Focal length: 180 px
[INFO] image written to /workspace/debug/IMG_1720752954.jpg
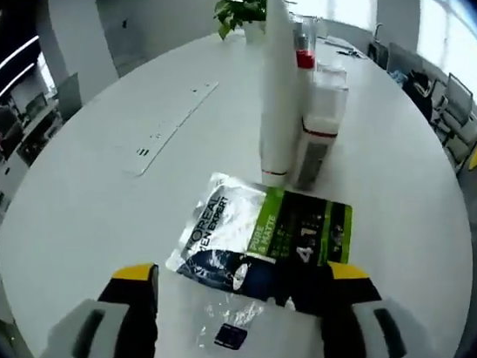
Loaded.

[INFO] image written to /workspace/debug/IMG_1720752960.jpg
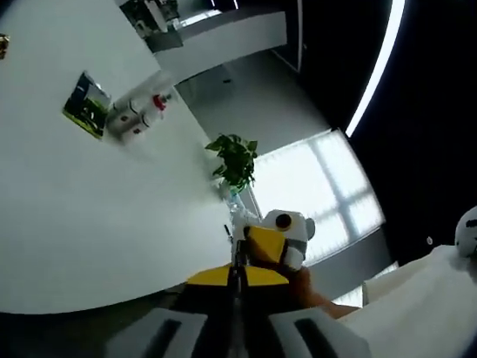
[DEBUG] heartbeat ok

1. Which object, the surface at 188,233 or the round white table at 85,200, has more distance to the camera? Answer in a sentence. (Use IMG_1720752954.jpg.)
From the camera's viewpoint, the farther of the surface at 188,233 and the round white table at 85,200 is the round white table at 85,200.
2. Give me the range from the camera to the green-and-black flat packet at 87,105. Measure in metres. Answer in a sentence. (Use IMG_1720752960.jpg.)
Relative to the camera, the green-and-black flat packet at 87,105 sits at a depth of 0.258 metres.
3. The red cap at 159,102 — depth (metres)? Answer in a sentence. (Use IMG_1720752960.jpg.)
The camera depth at the red cap at 159,102 is 0.364 metres.
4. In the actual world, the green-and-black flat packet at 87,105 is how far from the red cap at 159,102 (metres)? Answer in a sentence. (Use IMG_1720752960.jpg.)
Going straight from the green-and-black flat packet at 87,105 to the red cap at 159,102 covers 0.170 metres.
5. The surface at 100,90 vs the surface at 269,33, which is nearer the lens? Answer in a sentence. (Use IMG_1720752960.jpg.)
Between the surface at 269,33 and the surface at 100,90, the nearer to the camera turns out to be the surface at 100,90.
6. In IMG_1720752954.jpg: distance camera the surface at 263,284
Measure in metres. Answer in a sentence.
Along the camera's viewing axis, the surface at 263,284 is 0.127 metres out.
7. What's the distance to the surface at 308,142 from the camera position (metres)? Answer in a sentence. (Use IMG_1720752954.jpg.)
The surface at 308,142 is at a depth of 0.127 metres.
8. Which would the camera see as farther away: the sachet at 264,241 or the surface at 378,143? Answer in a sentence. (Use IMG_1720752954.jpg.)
As for the sachet at 264,241 and the surface at 378,143, the farther away is the surface at 378,143.
